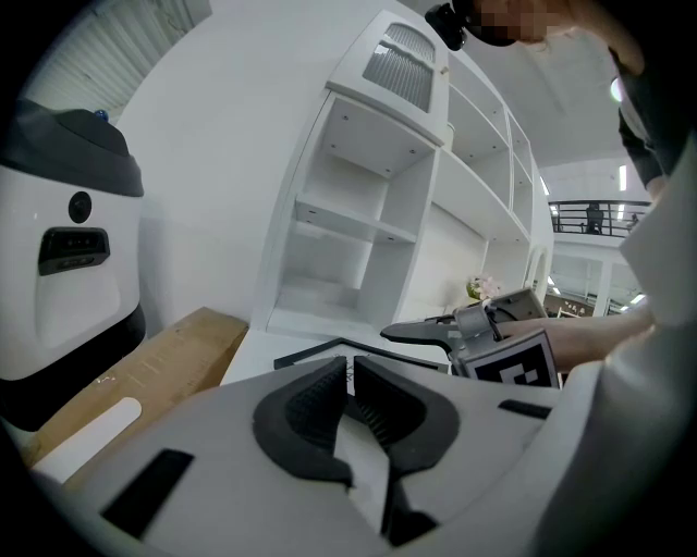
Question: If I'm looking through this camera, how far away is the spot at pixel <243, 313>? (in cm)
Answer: 48

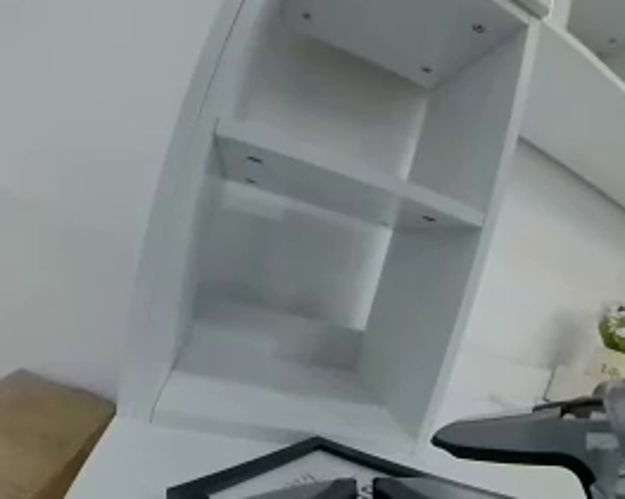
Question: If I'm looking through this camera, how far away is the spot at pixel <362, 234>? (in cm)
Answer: 55

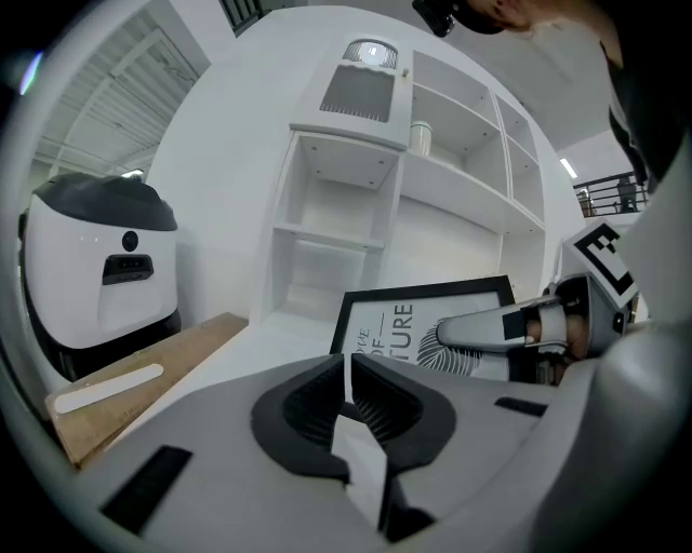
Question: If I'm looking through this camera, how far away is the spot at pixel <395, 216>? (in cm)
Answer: 35

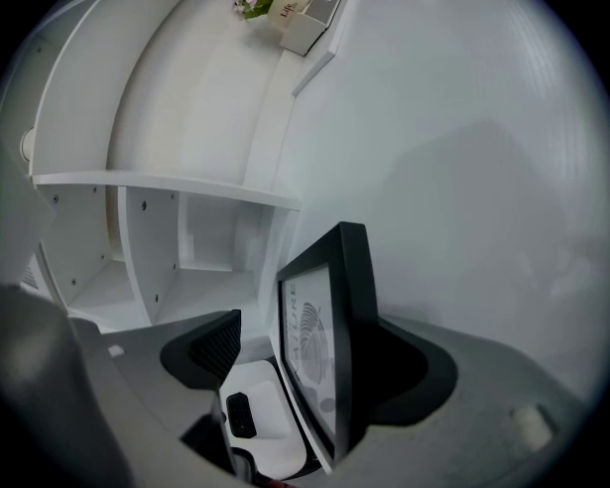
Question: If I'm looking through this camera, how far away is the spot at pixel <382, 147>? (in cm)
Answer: 10

